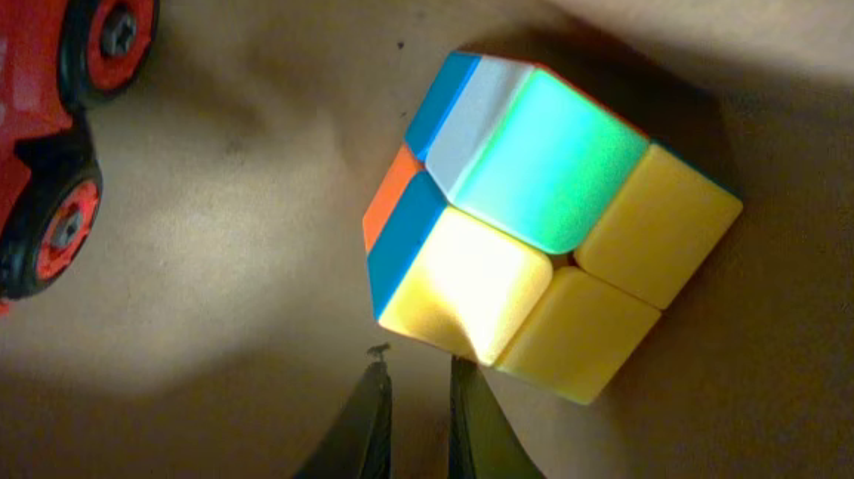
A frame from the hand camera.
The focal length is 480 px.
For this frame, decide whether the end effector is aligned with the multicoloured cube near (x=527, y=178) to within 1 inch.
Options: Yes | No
No
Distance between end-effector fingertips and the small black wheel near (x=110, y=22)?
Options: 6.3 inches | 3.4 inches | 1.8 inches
3.4 inches
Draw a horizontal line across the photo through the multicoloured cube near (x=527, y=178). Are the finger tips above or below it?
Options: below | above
below
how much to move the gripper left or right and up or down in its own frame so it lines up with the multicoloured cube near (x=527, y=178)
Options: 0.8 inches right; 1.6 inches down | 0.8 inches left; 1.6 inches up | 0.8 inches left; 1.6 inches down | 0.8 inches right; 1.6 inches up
0.8 inches right; 1.6 inches up
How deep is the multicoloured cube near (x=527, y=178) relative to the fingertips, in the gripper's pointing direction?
0.3 inches
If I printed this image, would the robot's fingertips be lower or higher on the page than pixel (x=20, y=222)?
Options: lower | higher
lower
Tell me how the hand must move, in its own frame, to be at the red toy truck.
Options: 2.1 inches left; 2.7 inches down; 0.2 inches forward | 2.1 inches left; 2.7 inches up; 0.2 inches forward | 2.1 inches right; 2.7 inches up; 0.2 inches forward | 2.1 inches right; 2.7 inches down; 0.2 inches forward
2.1 inches left; 2.7 inches up; 0.2 inches forward
